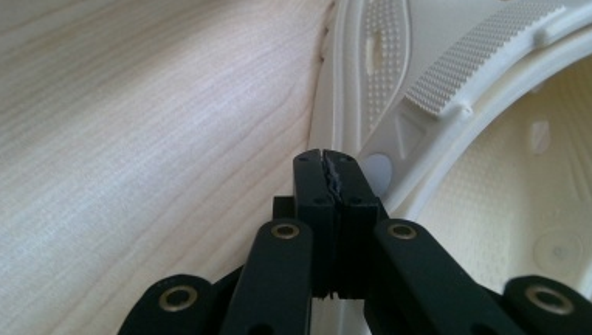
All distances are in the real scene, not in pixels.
As the crow flies, point <436, 219> to point <10, 47> is 7.6 inches.
The camera is separated from point <436, 219> by 6.5 inches.
The estimated depth of point <544, 205> from the camera is 7.3 inches.
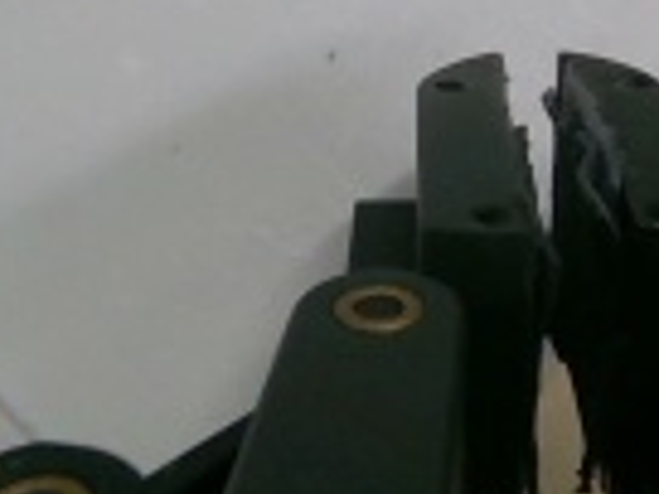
As the crow flies, point <370, 438> to point <312, 210> is 2.0 inches.
The camera is separated from point <268, 234> by 4.2 inches.
The estimated depth of point <370, 438> from the camera is 2.4 inches.
